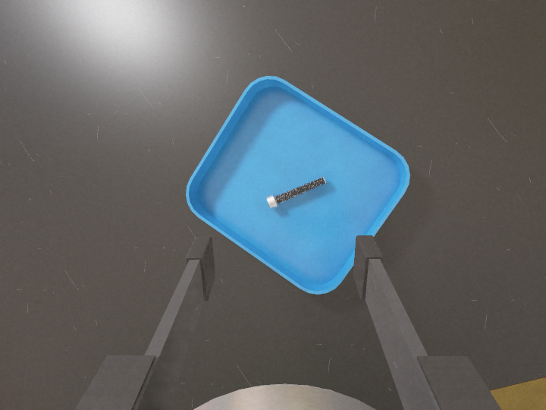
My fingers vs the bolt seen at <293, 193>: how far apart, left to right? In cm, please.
Right: 1.1cm.
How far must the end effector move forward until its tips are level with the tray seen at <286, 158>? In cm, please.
About 21.5cm.
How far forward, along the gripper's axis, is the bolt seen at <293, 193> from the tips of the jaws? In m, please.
About 0.191m.
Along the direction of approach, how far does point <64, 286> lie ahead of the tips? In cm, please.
About 19.9cm.
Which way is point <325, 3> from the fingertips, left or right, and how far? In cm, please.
Right: 4.4cm.
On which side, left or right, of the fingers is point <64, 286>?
Left.
